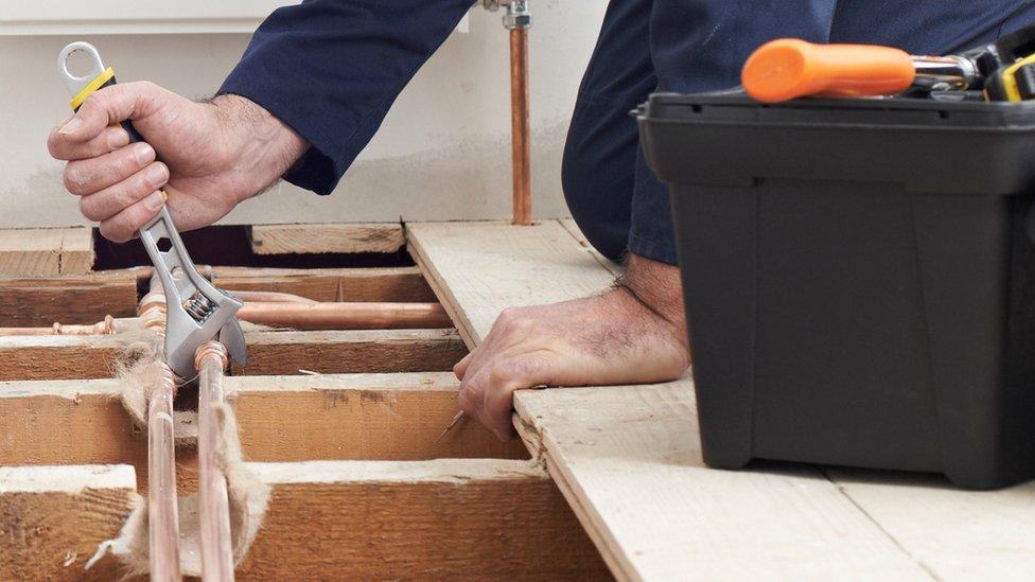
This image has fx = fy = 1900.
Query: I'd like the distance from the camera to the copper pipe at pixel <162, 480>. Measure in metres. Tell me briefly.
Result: The camera sees the copper pipe at pixel <162, 480> at a depth of 1.24 meters.
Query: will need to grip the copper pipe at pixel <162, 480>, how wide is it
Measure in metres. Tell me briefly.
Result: The width of the copper pipe at pixel <162, 480> is 0.02 meters.
